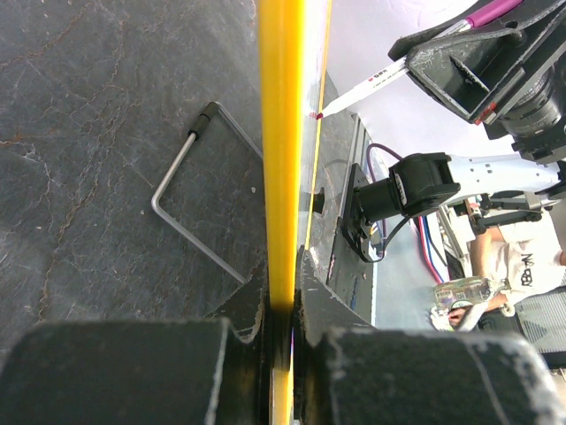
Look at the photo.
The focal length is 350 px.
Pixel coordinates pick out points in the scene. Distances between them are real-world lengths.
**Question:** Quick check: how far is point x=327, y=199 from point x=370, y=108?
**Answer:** 39 centimetres.

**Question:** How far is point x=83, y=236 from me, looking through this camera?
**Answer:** 19 centimetres.

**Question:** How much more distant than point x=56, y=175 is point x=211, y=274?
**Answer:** 8 centimetres.

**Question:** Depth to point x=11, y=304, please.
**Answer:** 15 centimetres.

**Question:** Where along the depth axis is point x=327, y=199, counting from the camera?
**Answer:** 50 centimetres.

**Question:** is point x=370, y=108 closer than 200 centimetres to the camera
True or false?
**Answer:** True.

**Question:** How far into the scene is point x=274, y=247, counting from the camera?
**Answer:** 8 centimetres.

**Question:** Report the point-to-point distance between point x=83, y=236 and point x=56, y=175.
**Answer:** 4 centimetres.

